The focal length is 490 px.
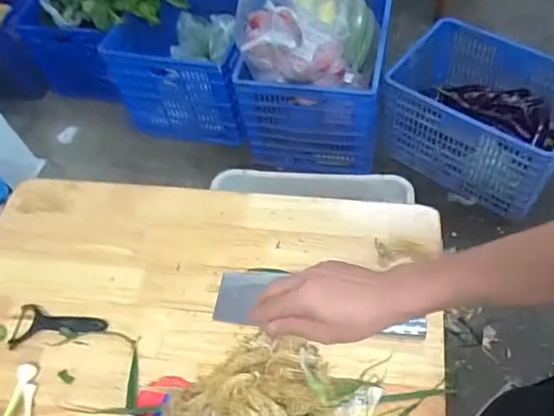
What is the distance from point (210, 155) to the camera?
190.7 centimetres

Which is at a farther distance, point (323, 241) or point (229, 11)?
point (229, 11)

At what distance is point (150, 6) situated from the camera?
187.3cm

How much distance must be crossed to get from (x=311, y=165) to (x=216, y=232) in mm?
1037

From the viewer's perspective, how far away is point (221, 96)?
1.784 m

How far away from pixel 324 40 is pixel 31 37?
1.130 m

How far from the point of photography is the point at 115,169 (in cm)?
200.9

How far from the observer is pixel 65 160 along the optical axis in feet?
7.067

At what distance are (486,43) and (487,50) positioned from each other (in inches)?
0.95

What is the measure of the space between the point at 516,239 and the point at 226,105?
58.70 inches

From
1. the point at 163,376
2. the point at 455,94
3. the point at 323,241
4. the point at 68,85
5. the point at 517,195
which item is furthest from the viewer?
the point at 68,85

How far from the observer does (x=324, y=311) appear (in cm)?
46.5

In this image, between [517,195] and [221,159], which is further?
[221,159]

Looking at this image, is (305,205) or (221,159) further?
(221,159)

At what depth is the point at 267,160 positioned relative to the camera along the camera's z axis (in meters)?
1.838

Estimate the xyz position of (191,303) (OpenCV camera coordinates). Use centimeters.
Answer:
(-13.0, 14.8, 77.8)

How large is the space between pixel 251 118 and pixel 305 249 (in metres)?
1.003

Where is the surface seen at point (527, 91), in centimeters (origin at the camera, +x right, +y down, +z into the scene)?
(88.3, -41.1, 166.8)

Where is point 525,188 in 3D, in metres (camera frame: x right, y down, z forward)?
(0.787, -0.063, 1.494)

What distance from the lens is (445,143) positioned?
159.6cm

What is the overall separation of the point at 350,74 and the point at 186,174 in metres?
0.699

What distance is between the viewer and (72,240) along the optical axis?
2.828ft

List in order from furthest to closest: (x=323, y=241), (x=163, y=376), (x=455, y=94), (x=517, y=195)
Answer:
(x=455, y=94), (x=517, y=195), (x=323, y=241), (x=163, y=376)
